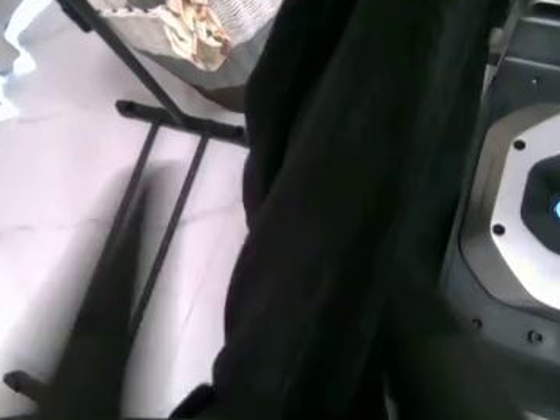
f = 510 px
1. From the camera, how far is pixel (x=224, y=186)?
Pixel (x=224, y=186) sits about 1194 millimetres away.
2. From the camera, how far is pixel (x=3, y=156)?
Pixel (x=3, y=156) sits about 1344 millimetres away.
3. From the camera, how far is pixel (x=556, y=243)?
Pixel (x=556, y=243) sits about 351 millimetres away.
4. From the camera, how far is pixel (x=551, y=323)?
Pixel (x=551, y=323) sits about 355 millimetres away.
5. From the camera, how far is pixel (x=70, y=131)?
Pixel (x=70, y=131) sits about 1321 millimetres away.
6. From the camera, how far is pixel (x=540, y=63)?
Pixel (x=540, y=63) sits about 386 millimetres away.
